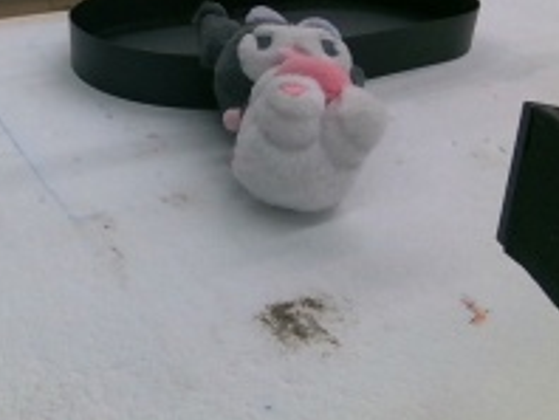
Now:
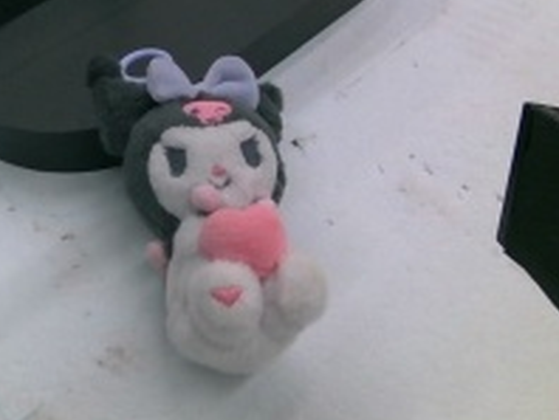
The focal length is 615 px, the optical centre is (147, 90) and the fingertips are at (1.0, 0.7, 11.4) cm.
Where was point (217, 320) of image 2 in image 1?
[282, 104]
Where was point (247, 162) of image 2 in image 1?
[325, 51]
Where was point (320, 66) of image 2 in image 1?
[403, 86]
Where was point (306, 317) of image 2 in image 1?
[364, 129]
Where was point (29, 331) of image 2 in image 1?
[105, 174]
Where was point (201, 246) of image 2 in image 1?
[274, 74]
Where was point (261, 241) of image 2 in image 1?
[328, 72]
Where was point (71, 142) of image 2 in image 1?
[172, 68]
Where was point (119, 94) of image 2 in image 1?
[222, 24]
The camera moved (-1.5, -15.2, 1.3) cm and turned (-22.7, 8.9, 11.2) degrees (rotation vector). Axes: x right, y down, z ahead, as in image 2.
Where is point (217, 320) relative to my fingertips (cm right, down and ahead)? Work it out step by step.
Same point in image 1: (282, 104)
Lens distortion: small
Corrected for the turn = (282, 104) rotated by (22.7, -8.9, -11.2) degrees = (166, -167)
Shift in y = -167 - 320 = -487 px
Pixels from centre = -167 - 90 = -257 px
Depth = (focal length · move down - pixels from centre · move ahead) / shift = (615 · (-15.2) - (-257) · 1.3) / (-487) = (-9348 - (-334.1)) / (-487) = -9013.9 / (-487) = 18.5 cm
Right of the camera = (x - centre x) · depth / focal length = (217 - 147) · 18.5 / 615 = 2.1 cm
Down from the camera = (y - centre y) · depth / focal length = (320 - 90) · 18.5 / 615 = 6.9 cm
Offset = (right, down, depth) - fingertips = (2.1, 6.9, 18.5) - (1.0, 0.7, 11.4) = (1.1, 6.2, 7.1) cm
Would closing now pinch that exact spot? no
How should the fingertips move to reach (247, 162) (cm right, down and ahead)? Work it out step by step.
Same point in image 1: (325, 51)
Lens distortion: small
Corrected for the turn = (325, 51) rotated by (22.7, -8.9, -11.2) degrees = (202, -237)
Shift in y = -237 - 162 = -399 px
Pixels from centre = -237 - 90 = -327 px
Depth = (focal length · move down - pixels from centre · move ahead) / shift = (615 · (-15.2) - (-327) · 1.3) / (-399) = (-9348 - (-425.1)) / (-399) = -8922.9 / (-399) = 22.4 cm
Right of the camera = (x - centre x) · depth / focal length = (247 - 147) · 22.4 / 615 = 3.6 cm
Down from the camera = (y - centre y) · depth / focal length = (162 - 90) · 22.4 / 615 = 2.6 cm
Offset = (right, down, depth) - fingertips = (3.6, 2.6, 22.4) - (1.0, 0.7, 11.4) = (2.6, 1.9, 11.0) cm
Would closing now pinch that exact spot? no
